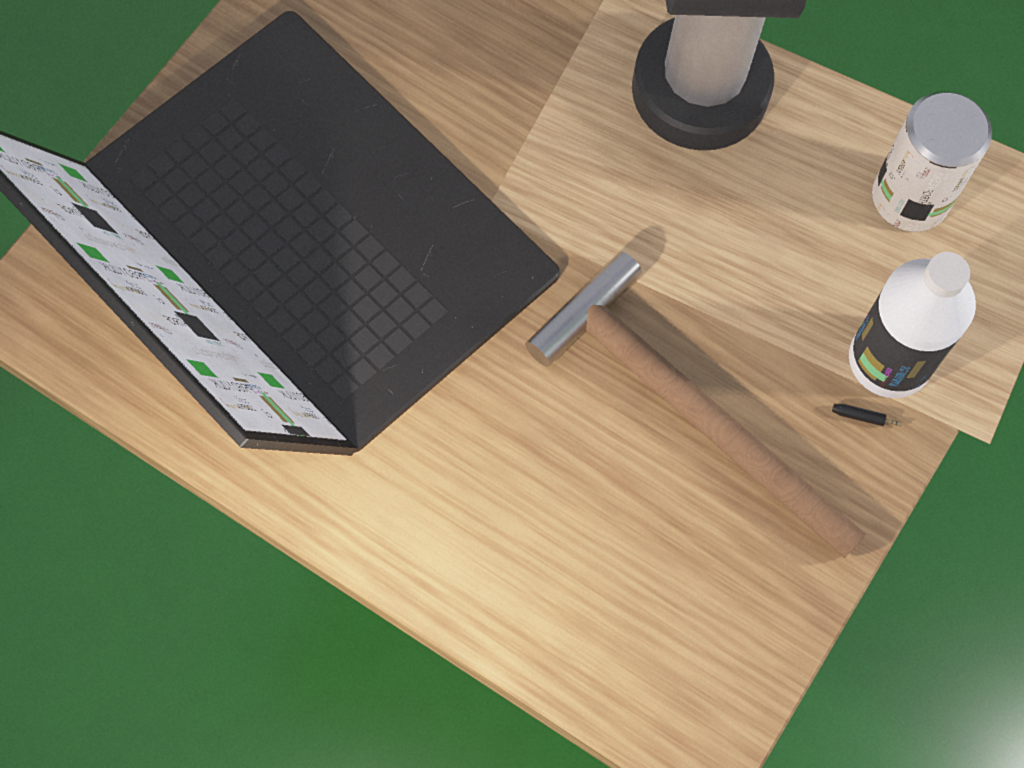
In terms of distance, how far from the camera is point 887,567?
2195 mm

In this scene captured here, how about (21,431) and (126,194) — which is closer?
(126,194)

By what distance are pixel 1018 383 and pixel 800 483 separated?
110.8 centimetres

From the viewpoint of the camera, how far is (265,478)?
130.4 centimetres

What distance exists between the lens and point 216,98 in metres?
1.407

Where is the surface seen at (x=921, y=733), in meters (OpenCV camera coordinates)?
(0.515, 0.439, 2.120)

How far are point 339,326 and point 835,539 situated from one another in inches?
16.52

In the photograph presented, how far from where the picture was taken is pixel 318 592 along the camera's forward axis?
84.90 inches

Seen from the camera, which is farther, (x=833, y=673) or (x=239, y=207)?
(x=833, y=673)

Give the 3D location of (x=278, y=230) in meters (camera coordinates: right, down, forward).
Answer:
(-0.189, -0.124, 1.365)

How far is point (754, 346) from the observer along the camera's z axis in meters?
1.358

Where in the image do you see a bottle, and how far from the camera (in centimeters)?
(913, 325), 123.2 centimeters

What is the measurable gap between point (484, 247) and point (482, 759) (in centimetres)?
92.4

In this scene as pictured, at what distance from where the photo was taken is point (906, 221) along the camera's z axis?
138.0 cm

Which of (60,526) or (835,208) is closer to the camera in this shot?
(835,208)

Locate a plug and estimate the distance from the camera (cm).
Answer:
[863, 415], 132.9 cm

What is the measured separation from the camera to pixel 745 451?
1.300 meters

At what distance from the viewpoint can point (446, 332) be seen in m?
1.339

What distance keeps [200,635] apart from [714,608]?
1023 millimetres
